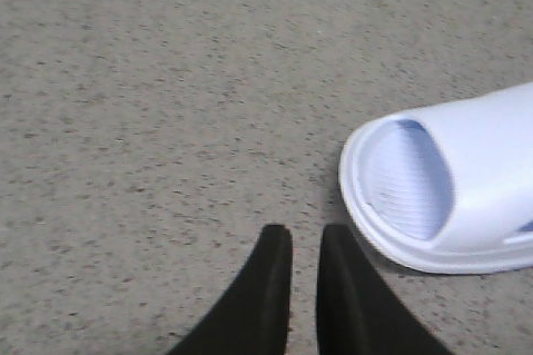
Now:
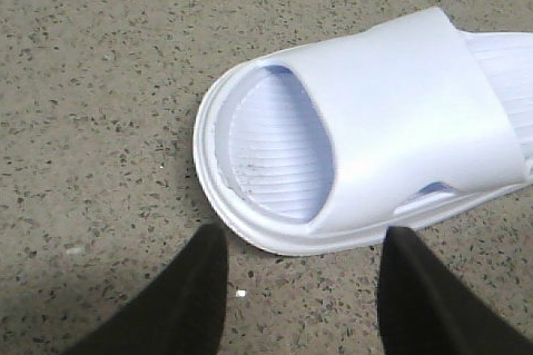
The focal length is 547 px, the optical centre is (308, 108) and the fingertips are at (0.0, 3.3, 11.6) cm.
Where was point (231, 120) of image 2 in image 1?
[369, 158]
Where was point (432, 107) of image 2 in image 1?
out of view
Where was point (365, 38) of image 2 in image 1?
[482, 101]
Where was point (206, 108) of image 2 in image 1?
[351, 146]
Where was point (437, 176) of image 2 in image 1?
out of view
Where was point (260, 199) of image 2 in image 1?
[391, 219]
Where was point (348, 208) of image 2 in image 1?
[464, 230]
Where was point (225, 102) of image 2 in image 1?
[365, 143]
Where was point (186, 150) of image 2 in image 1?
[330, 182]
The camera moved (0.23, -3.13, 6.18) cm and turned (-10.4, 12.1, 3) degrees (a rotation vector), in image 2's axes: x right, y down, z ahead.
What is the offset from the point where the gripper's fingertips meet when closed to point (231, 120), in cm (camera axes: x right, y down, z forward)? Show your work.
Match in image 1: (369, 158)
Lens distortion: small
Without the rotation = (369, 158) rotated by (10.4, -12.1, -3) degrees = (253, 58)
Parallax in y = 58 - 120 = -62 px
Pixels from centre = 58 - 108 = -50 px
Depth = (focal length * move down - pixels from centre * move ahead) / parallax = (547 * (-3.13) - (-50) * 6.18) / (-62) = (-1712.11 - (-309)) / (-62) = -1403.11 / (-62) = 22.6 cm
Right of the camera = (x - centre x) * depth / focal length = (231 - 308) * 22.6 / 547 = -3.2 cm
Down from the camera = (y - centre y) * depth / focal length = (120 - 108) * 22.6 / 547 = 0.5 cm
From the fingertips = (right, down, depth) - fingertips = (-3.2, 0.5, 22.6) - (0.0, 3.3, 11.6) = (-3.2, -2.8, 11.0) cm
Would the fingertips close on that exact spot? no
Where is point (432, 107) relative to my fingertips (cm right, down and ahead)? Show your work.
Match in image 1: out of view, so can't triangulate
Depth: about 22.2 cm
Right of the camera = (x - centre x) * depth / focal length = (432 - 308) * 22.2 / 547 = 5.0 cm
Down from the camera = (y - centre y) * depth / focal length = (107 - 108) * 22.2 / 547 = 0.0 cm
From the fingertips = (right, down, depth) - fingertips = (5.0, 0.0, 22.2) - (0.0, 3.3, 11.6) = (5.0, -3.3, 10.6) cm
Would the fingertips close on that exact spot? no
